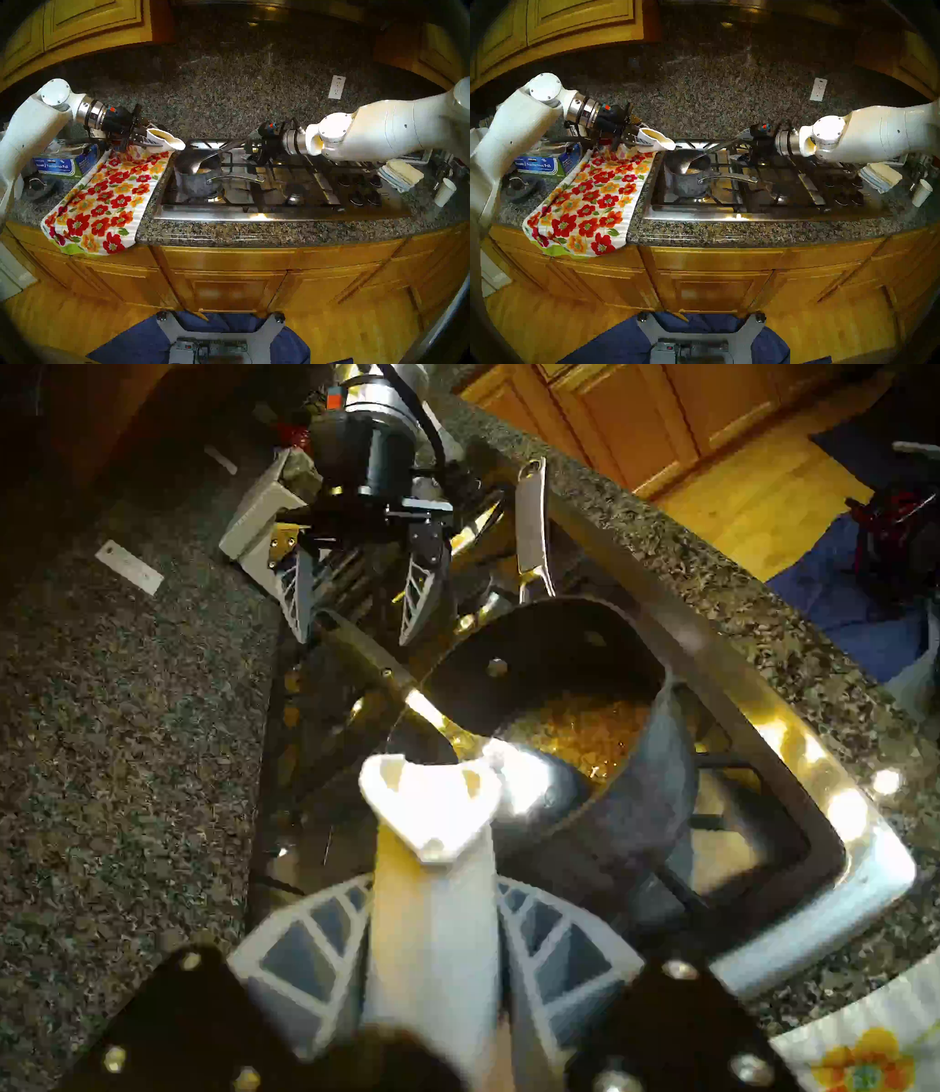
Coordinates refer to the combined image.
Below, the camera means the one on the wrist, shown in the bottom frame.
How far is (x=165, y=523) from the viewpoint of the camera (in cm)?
80.4

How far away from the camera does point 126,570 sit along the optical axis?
64.4 centimetres

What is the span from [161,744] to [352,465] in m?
0.449

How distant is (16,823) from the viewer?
326 mm

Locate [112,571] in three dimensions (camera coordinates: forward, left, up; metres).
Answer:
(0.614, 0.561, 0.258)

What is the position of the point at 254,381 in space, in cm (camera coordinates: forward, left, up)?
(150.1, 80.8, 135.4)

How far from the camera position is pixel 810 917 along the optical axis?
19.6cm

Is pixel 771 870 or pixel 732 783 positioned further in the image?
pixel 732 783

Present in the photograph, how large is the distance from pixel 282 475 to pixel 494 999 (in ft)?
3.588

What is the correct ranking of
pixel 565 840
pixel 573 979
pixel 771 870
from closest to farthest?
pixel 573 979 < pixel 565 840 < pixel 771 870

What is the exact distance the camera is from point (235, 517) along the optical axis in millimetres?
977

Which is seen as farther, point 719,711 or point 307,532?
point 307,532

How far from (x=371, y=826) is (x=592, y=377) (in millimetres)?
1617

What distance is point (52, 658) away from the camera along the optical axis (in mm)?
448

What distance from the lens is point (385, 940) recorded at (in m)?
0.083

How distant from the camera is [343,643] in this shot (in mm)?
305

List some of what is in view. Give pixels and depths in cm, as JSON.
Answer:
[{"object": "oats", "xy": [581, 724], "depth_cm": 28.4}]

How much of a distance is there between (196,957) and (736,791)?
0.276 m
